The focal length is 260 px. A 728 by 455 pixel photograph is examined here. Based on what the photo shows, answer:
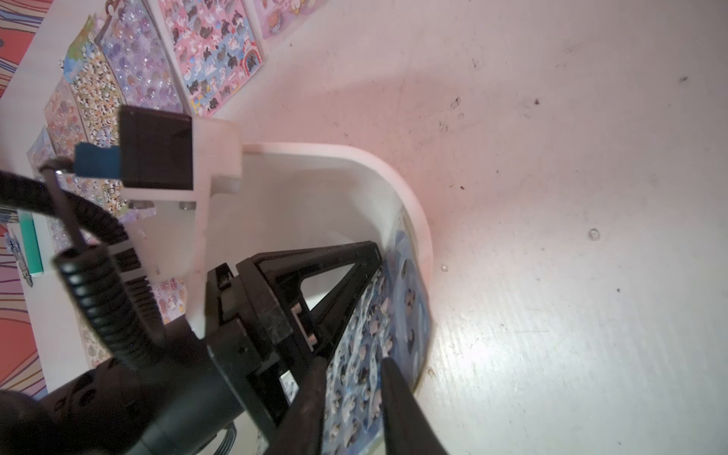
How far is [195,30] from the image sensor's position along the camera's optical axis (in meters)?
0.254

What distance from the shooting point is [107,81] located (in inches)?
12.87

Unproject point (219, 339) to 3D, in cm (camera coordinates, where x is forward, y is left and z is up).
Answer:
(10.5, 5.5, -4.3)

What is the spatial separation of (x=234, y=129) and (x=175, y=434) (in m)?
0.134

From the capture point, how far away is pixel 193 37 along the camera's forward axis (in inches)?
10.06

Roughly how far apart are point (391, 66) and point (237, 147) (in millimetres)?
124

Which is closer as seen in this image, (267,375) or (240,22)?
(267,375)

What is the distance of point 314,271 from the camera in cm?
14.4

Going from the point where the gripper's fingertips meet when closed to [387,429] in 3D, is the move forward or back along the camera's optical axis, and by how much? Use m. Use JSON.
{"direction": "back", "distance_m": 0.027}

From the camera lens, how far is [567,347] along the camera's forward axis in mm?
147

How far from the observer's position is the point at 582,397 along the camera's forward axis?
0.146 m

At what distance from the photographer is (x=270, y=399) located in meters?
0.118

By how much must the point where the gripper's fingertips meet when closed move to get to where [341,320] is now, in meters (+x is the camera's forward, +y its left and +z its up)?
(0.055, 0.007, 0.000)

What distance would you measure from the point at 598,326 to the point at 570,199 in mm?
67

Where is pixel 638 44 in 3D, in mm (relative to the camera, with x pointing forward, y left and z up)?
(127, -143, 85)

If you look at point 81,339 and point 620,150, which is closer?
point 620,150

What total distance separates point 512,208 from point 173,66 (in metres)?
0.344

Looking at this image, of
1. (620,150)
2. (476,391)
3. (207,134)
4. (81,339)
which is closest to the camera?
(207,134)

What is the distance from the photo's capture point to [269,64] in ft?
0.720

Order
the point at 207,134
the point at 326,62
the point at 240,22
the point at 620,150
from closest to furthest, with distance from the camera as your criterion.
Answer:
the point at 207,134 < the point at 620,150 < the point at 326,62 < the point at 240,22

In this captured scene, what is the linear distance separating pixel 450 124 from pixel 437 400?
177mm

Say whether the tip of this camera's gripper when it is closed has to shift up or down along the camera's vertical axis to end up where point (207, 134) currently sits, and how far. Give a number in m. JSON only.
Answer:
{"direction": "up", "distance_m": 0.087}

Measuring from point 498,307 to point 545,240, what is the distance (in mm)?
46

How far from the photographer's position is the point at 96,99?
342 mm

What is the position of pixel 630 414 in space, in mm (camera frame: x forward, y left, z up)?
(137, -150, -94)

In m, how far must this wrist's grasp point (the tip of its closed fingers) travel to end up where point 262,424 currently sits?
0.055

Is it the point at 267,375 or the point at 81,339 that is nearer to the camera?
the point at 267,375
